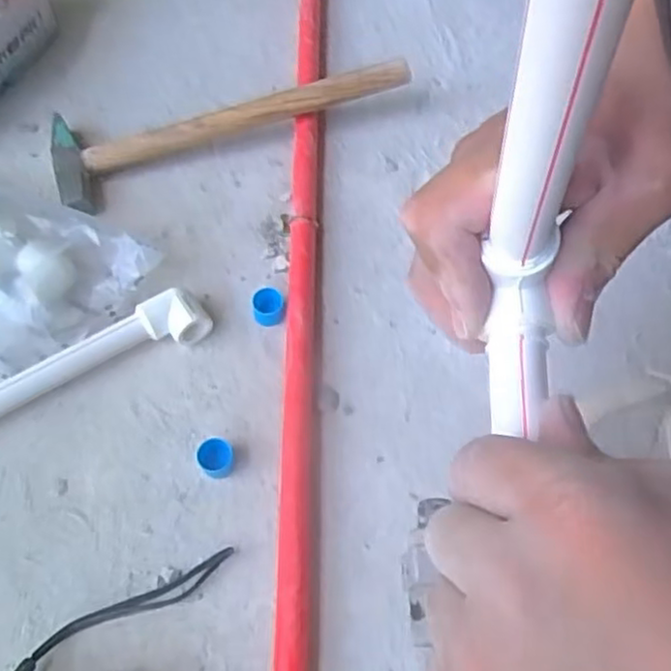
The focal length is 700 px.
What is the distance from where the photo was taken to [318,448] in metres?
0.480

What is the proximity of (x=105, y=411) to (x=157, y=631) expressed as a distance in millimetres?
153

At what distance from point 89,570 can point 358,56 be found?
516 millimetres

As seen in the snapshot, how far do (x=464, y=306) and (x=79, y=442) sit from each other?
1.089 ft

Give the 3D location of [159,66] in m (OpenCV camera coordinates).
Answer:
(-0.168, -0.256, 0.664)

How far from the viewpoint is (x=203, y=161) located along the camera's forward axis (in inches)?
23.49

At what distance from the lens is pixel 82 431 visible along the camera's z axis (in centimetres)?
48.4

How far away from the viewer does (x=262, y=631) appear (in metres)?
0.422

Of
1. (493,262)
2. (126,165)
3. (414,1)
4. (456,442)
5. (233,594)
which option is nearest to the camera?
(493,262)

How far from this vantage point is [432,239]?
0.754 feet

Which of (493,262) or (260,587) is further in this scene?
(260,587)

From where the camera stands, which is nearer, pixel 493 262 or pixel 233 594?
pixel 493 262

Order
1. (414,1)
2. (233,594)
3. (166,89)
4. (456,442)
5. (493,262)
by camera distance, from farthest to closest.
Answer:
1. (414,1)
2. (166,89)
3. (456,442)
4. (233,594)
5. (493,262)

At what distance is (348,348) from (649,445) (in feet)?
0.700

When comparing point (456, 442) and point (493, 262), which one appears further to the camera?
point (456, 442)

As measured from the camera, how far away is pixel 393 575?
44.2cm

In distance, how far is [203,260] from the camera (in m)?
0.559

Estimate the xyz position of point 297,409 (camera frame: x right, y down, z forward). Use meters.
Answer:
(-0.026, 0.050, 0.474)

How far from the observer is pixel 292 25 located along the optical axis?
70.4cm

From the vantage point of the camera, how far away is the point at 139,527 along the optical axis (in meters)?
0.453

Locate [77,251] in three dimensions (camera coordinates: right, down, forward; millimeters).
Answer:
(-194, -63, 525)

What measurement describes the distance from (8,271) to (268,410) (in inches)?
8.92

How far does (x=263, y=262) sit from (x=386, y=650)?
29.7 cm
